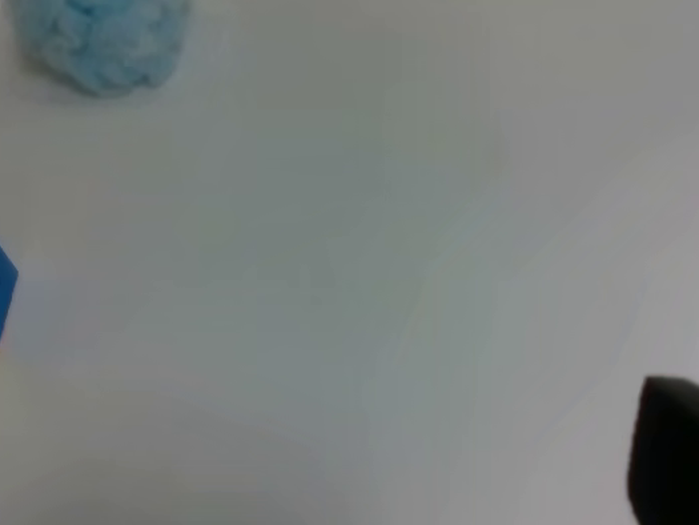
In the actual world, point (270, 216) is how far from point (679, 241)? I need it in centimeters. ~23.4 centimeters
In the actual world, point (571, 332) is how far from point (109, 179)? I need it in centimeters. ~29.9 centimeters
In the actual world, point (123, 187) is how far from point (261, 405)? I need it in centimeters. ~18.7 centimeters
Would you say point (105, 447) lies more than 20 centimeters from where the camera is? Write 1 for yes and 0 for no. 1
